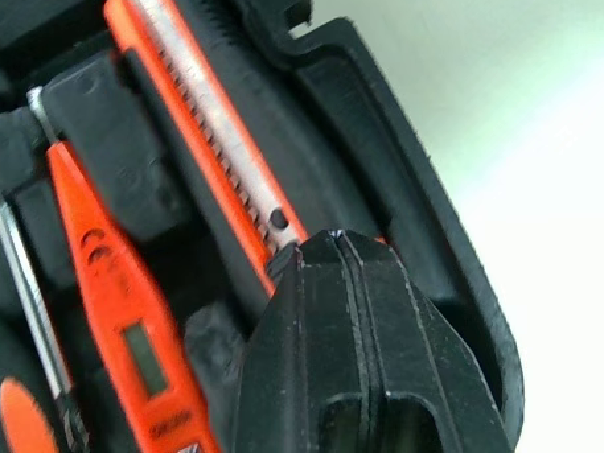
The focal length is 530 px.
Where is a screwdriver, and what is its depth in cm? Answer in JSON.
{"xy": [128, 313], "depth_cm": 12.1}
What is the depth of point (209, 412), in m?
0.11
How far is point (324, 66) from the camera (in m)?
0.12
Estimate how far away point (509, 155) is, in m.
0.13
